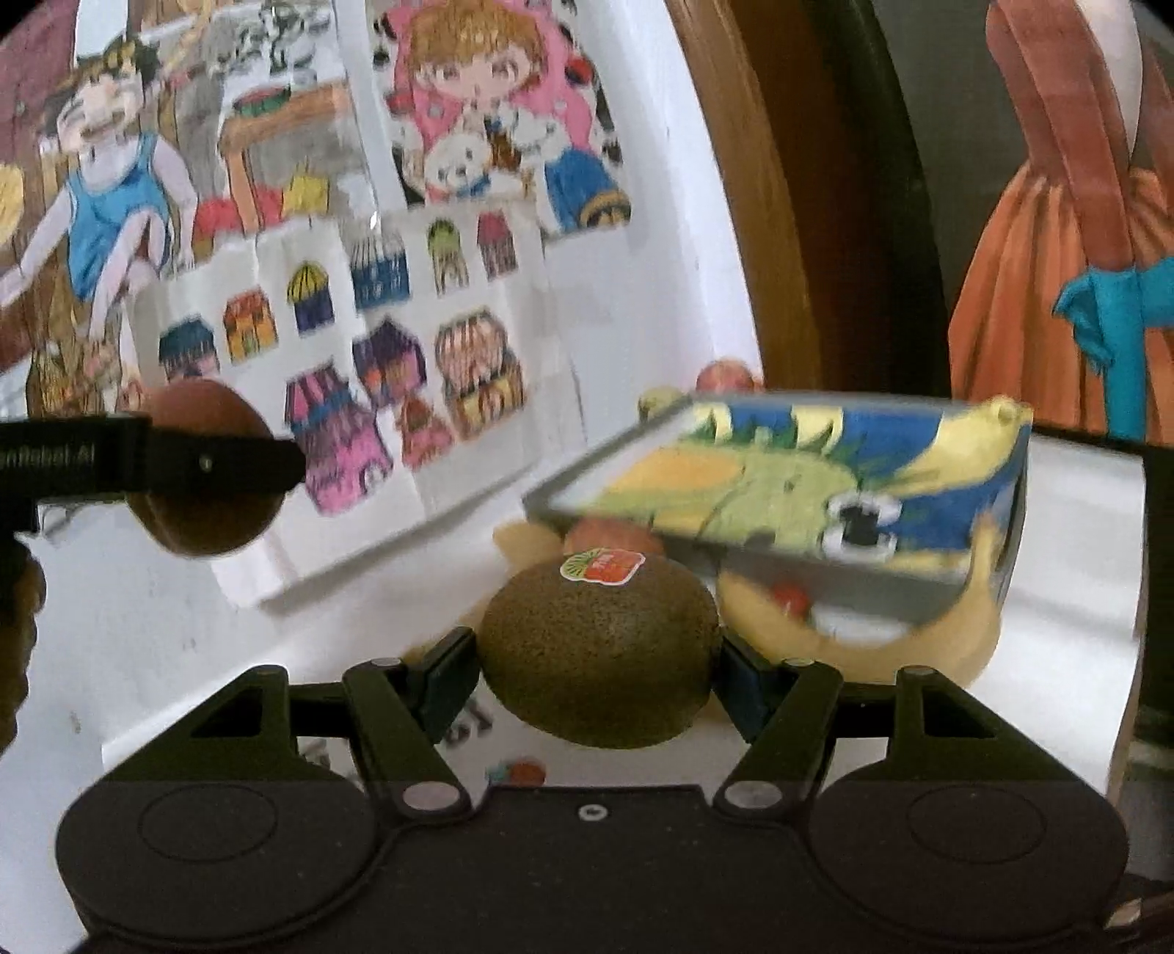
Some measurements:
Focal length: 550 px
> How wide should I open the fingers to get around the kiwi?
Best guess: 5.4 cm.
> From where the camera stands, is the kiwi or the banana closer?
The kiwi, I think.
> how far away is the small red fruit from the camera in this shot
It's roughly 27.6 cm from the lens.
